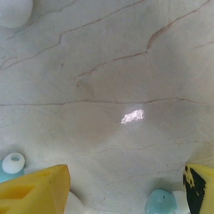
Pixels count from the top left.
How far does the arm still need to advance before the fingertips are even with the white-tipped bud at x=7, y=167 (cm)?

1.0 cm

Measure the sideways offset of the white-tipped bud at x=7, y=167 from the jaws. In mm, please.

left by 72 mm

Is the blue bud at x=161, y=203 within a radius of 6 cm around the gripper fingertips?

yes

